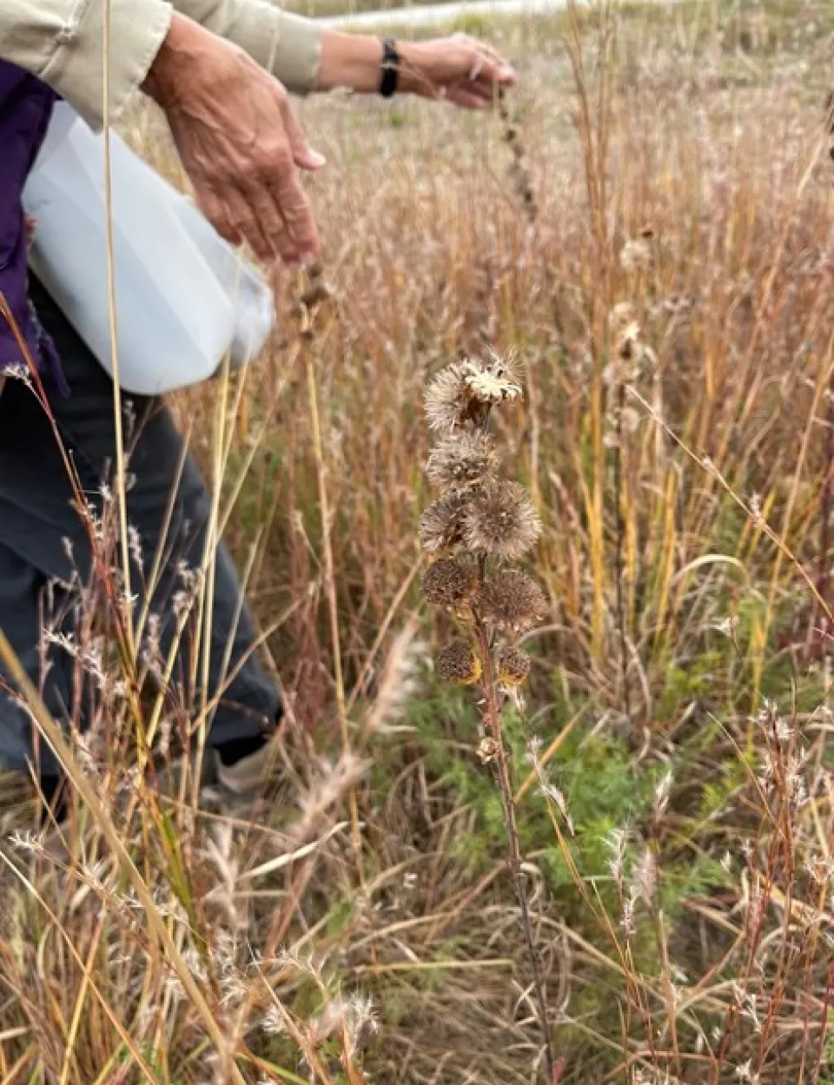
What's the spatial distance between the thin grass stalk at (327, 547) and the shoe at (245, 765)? About 0.32 metres.
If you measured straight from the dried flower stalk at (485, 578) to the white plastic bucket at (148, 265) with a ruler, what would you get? About 0.51 metres.
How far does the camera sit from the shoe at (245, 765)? About 1.38 metres.
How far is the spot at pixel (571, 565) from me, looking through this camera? About 1.37 metres.
